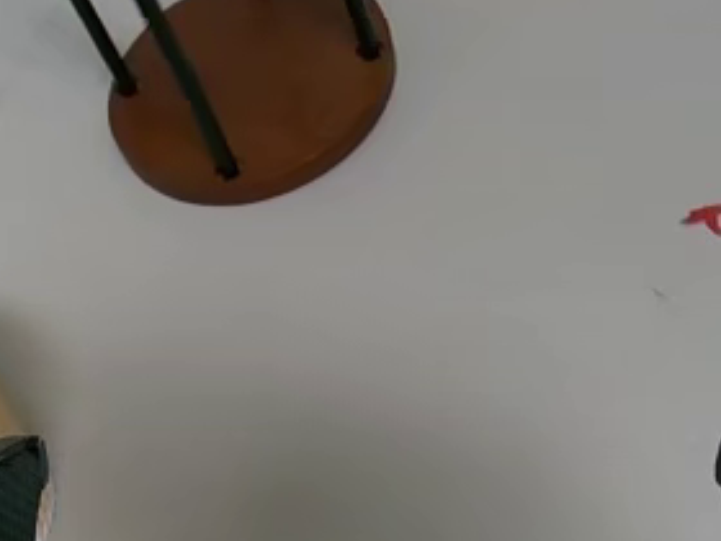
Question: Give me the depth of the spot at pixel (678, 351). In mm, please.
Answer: Looks like 282 millimetres.

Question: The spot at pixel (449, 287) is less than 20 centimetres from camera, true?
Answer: No.

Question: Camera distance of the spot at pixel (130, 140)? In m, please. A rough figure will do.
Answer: I'd say 0.36 metres.

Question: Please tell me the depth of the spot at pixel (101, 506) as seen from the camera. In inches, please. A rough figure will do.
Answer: The depth is 11 inches.

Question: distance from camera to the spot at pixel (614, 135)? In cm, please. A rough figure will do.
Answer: The depth is 33 centimetres.

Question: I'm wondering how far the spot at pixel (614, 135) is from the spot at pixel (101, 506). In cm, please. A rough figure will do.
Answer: Just about 19 centimetres.

